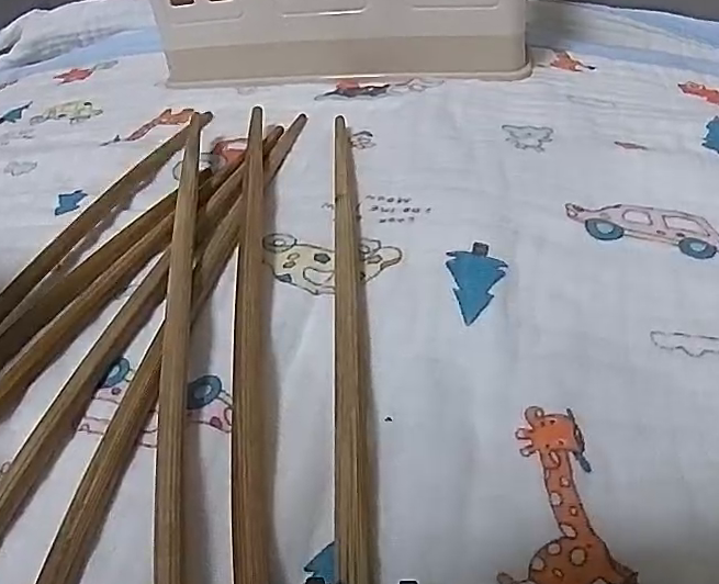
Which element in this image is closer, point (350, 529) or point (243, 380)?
point (350, 529)

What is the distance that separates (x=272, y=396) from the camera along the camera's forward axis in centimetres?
16.5

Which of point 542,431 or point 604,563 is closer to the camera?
point 604,563

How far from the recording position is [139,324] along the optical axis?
19.3 cm

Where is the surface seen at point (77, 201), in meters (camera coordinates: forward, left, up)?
(0.261, 0.115, 0.041)

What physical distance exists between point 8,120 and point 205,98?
0.439 ft

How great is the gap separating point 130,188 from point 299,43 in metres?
0.117

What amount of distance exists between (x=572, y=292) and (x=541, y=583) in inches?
3.60

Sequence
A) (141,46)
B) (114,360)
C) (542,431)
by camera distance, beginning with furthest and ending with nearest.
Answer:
(141,46)
(114,360)
(542,431)

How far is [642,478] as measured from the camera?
137 millimetres

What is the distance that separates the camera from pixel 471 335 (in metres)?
0.176

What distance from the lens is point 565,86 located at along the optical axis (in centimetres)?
30.6

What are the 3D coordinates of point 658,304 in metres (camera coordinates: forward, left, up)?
(0.181, -0.085, -0.001)

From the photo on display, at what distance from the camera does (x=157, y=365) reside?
177 millimetres

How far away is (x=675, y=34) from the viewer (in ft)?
1.199

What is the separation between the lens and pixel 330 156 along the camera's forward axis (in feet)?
0.856

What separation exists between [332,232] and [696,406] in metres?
0.123

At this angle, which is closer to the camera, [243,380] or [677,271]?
[243,380]

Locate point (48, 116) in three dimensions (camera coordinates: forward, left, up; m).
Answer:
(0.348, 0.173, 0.106)

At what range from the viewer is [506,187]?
232 mm

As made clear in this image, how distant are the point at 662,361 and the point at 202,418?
0.390ft

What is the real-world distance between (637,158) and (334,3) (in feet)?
0.511

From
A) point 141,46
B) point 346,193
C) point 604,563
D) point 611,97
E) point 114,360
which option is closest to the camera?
point 604,563
